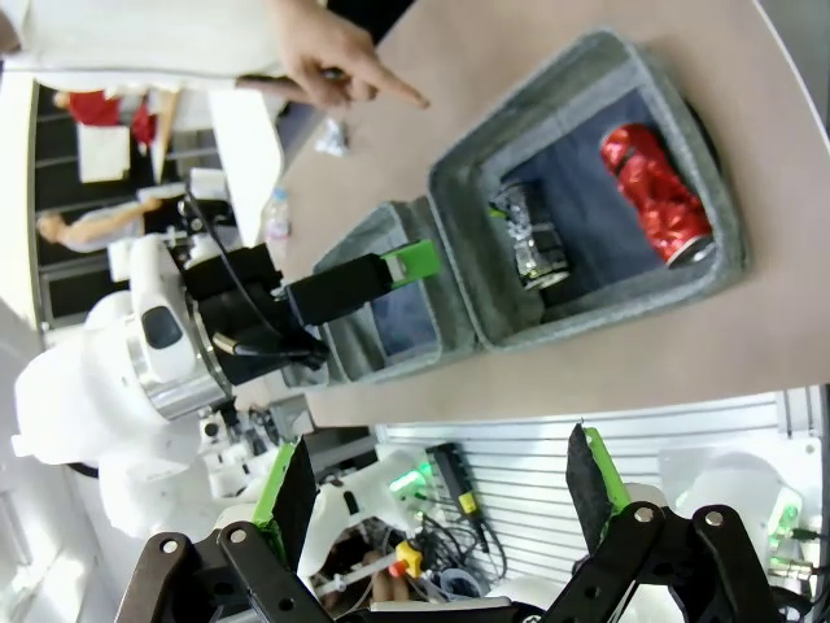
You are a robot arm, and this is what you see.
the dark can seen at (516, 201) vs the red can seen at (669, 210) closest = The red can.
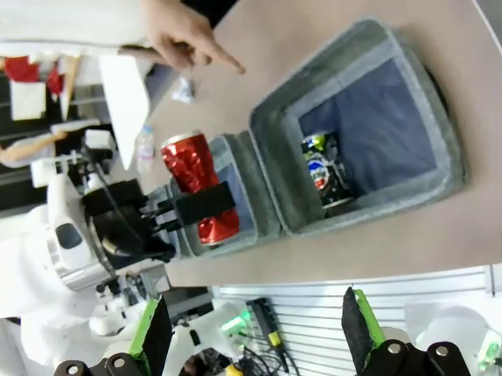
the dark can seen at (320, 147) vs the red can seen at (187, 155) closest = The red can.
